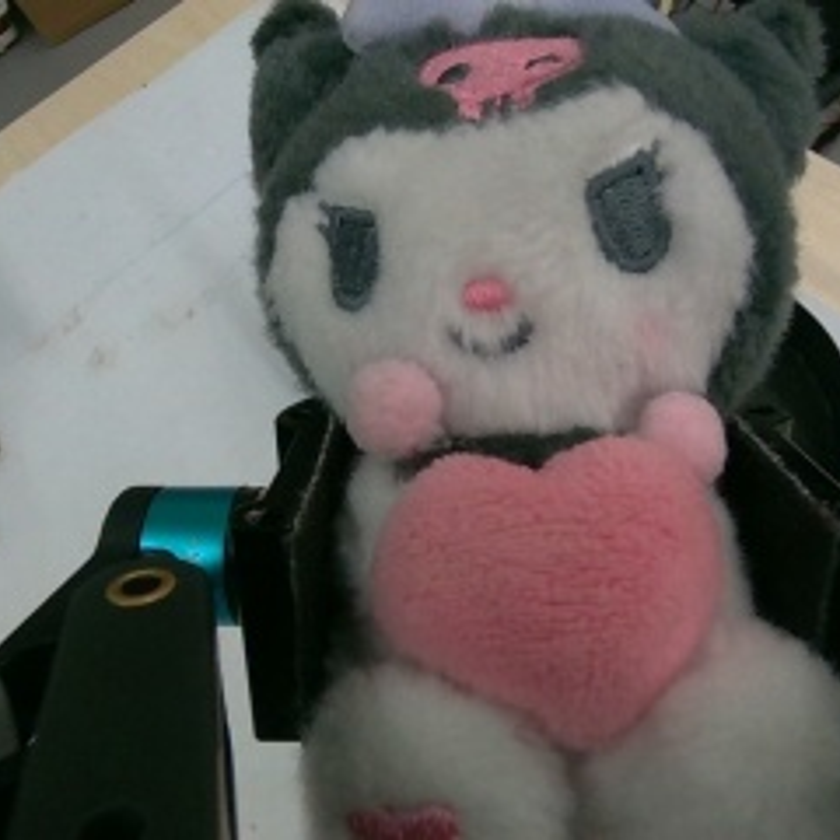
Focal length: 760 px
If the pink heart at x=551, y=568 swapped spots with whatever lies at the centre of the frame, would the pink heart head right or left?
left
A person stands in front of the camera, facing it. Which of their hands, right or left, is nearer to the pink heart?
left
